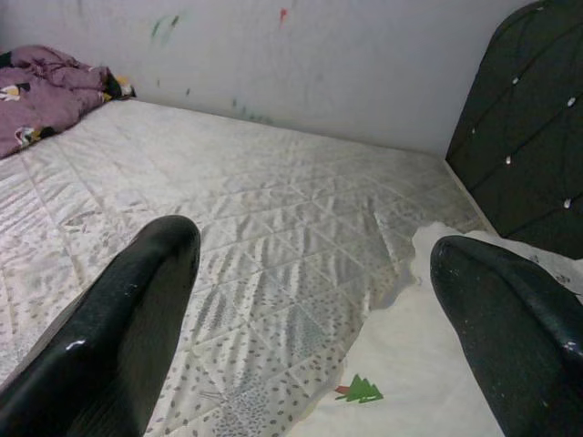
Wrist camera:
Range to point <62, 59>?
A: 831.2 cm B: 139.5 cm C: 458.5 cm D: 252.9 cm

B

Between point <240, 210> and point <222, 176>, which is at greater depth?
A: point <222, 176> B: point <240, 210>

A

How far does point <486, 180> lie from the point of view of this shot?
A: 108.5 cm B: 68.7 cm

A

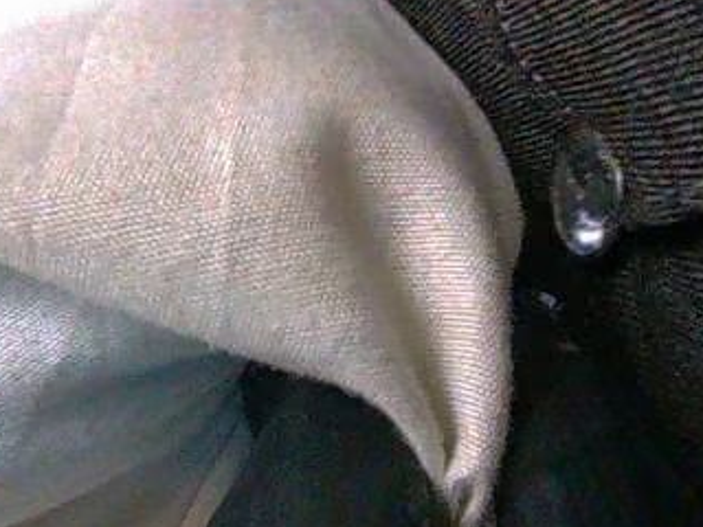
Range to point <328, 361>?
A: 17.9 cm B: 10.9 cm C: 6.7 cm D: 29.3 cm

C

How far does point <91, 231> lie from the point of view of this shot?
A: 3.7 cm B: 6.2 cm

B

